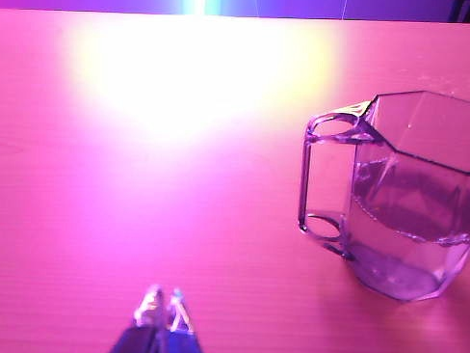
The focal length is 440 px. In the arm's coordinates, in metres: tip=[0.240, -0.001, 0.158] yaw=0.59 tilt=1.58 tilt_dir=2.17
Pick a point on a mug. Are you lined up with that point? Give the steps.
Mug: pixel (412, 189)
Where the gripper would land if lowered straight down: below the image
Offset right in the image ≈ 0.108 m
Offset up in the image ≈ 0.111 m
Image right, in the arm's axes = (cos(yaw), sin(yaw)) = (cos(0.59), sin(0.59)) = (0.831, 0.556)
Image up, in the arm's axes = (-sin(yaw), cos(yaw)) = (-0.556, 0.831)
Move = offset right * image right + offset up * image up = 0.108 * (0.831, 0.556) + 0.111 * (-0.556, 0.831) = (0.028, 0.152) m
Target = tip + move = (0.240, -0.001) + (0.028, 0.152) = (0.268, 0.151) m
Length of the move = sqrt(0.028^2 + 0.152^2) = 0.155 m
Lined up (within 0.02 m)? 0.155 >= 0.02, so no
